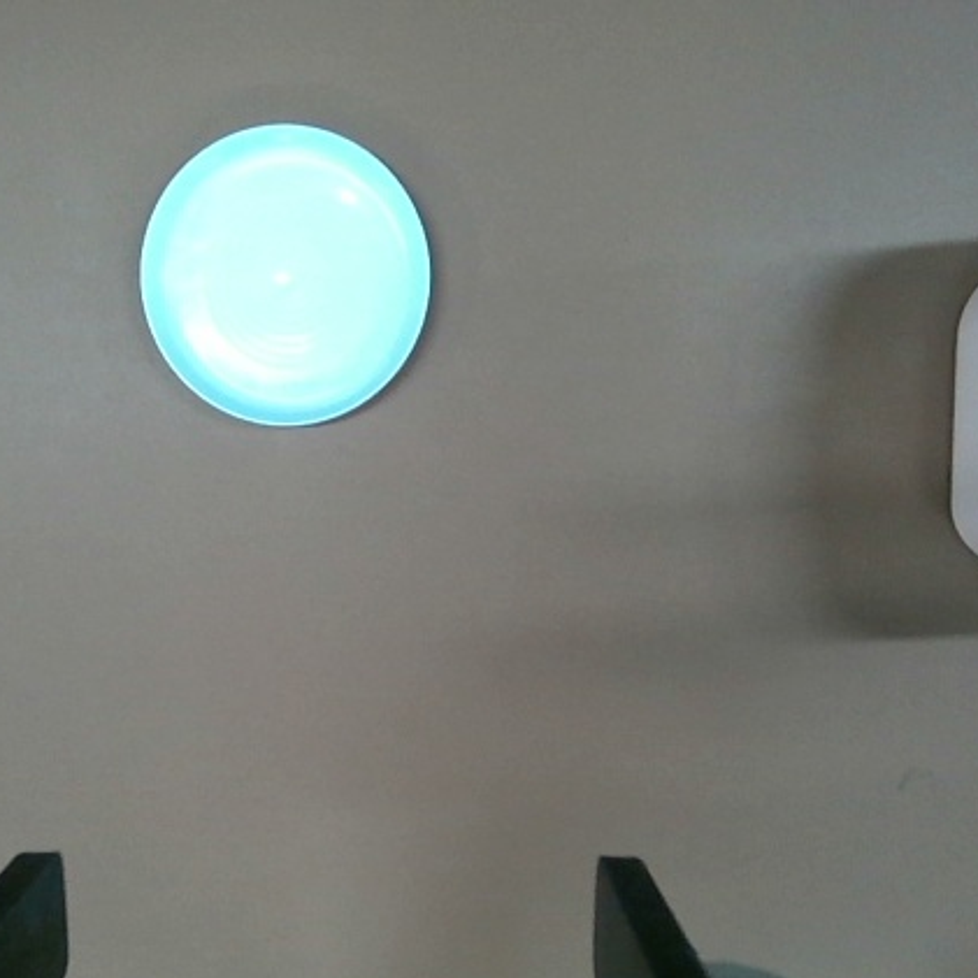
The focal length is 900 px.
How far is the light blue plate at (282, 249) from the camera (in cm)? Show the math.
Actual span ≈ 18.4 cm
Opposite edges: (284, 126), (284, 423)
Apparent span = 423 - 126 = 297 px
Distance = focal length · actual span / apparent span = 900 · 18.4 / 297 = 55.8 cm
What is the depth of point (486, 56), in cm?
56.0
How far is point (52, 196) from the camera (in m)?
0.583
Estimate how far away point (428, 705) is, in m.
0.631
